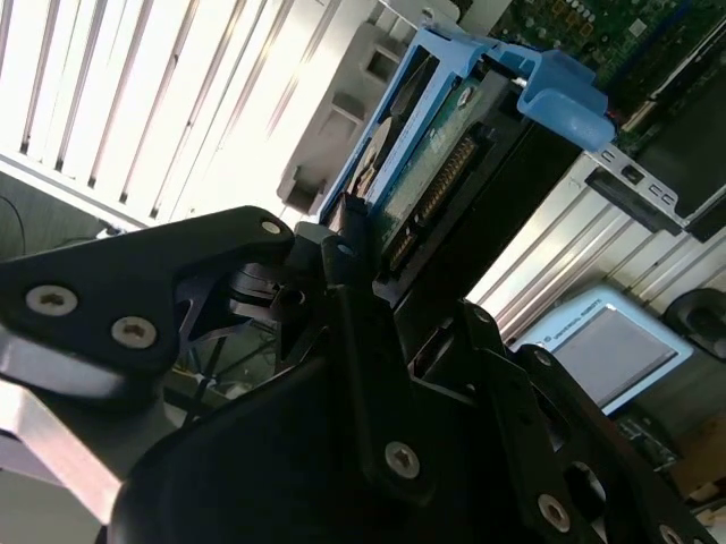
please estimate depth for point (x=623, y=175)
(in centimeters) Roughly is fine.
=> The depth is 35 cm.
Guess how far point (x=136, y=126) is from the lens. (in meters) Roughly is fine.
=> About 0.51 m from the camera.
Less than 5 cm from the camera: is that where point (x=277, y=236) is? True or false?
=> False.
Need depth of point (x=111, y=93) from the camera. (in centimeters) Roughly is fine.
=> Roughly 49 cm from the viewpoint.
